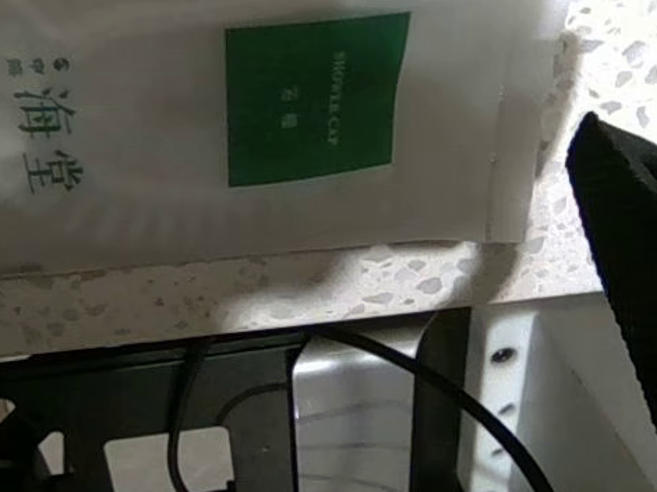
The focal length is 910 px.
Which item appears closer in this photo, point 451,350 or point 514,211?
point 514,211

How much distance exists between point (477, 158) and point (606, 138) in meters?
0.032

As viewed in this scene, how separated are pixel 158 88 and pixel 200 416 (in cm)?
26.4

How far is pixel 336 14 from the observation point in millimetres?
142

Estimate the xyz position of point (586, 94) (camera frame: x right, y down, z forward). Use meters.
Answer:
(0.043, -0.026, 0.164)

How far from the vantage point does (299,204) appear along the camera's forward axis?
6.50 inches

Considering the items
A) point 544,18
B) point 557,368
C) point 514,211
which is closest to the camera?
point 544,18

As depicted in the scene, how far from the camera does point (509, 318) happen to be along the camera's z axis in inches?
15.35

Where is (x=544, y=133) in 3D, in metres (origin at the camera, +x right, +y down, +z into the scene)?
(0.037, -0.020, 0.167)

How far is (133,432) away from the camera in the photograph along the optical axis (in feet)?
1.274

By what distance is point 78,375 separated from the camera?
0.359 meters

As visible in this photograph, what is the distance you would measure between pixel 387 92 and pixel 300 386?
9.49 inches

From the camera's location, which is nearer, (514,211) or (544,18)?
(544,18)

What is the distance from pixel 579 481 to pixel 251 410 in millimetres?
133

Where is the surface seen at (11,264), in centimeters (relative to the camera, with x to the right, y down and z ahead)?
(-5.8, 0.3, 16.0)

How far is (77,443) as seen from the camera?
384 mm

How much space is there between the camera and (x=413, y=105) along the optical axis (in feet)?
0.514

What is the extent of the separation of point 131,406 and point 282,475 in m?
0.080

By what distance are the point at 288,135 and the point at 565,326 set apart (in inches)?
9.92

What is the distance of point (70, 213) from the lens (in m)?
0.156

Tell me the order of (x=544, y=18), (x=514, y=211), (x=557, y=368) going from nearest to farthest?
(x=544, y=18) → (x=514, y=211) → (x=557, y=368)

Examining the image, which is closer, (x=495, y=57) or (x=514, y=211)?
(x=495, y=57)

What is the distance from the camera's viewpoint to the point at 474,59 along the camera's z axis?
153mm
